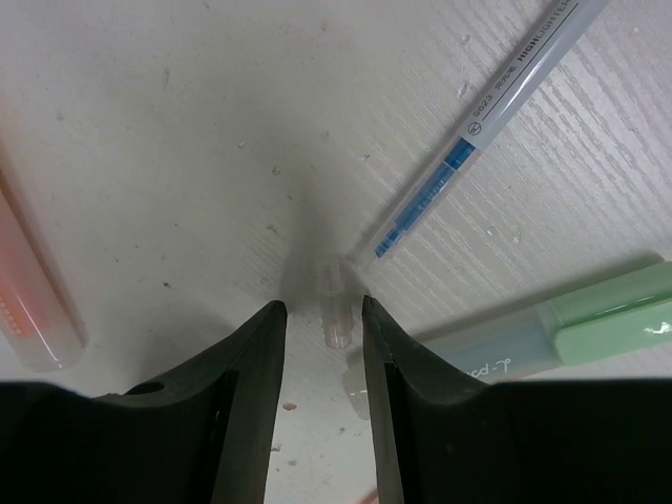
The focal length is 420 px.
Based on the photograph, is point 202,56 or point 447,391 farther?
point 202,56

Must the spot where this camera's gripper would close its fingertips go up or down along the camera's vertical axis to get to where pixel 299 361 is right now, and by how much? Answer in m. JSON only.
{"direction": "down", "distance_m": 0.023}

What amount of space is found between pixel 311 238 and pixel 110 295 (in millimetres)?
84

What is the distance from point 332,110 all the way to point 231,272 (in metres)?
0.067

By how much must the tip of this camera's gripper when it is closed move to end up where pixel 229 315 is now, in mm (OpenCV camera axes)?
(-36, 4, 9)

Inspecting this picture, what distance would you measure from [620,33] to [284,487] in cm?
21.2

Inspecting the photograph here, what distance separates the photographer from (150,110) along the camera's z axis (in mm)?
130

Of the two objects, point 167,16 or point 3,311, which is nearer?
point 167,16

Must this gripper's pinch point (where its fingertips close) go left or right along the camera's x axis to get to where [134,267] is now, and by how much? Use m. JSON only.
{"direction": "left", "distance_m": 0.071}

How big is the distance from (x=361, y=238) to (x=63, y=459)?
0.112m

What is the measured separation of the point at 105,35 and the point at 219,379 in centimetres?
11.1

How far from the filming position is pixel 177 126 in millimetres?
132

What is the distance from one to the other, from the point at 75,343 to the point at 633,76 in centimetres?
21.4

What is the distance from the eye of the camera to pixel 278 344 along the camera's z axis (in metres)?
0.127

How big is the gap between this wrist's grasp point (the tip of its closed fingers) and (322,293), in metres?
0.005

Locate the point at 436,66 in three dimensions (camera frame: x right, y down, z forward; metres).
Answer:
(0.028, -0.053, 0.117)

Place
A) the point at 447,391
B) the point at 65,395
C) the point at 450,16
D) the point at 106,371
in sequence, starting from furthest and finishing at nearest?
1. the point at 106,371
2. the point at 450,16
3. the point at 447,391
4. the point at 65,395

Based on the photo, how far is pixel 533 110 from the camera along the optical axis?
11.9 centimetres

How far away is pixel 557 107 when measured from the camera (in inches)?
4.64

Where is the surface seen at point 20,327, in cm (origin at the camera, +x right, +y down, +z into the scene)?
(-11.9, 2.7, 15.4)

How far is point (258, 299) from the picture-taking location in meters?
0.153

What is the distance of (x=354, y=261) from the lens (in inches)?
5.64

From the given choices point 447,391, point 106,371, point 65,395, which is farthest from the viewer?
point 106,371

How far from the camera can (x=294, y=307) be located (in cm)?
15.3

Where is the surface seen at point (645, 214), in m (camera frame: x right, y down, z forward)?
(0.095, -0.012, 0.127)

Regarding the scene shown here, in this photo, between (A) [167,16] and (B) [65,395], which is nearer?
(B) [65,395]

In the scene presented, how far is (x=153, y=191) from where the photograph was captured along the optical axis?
5.56 inches
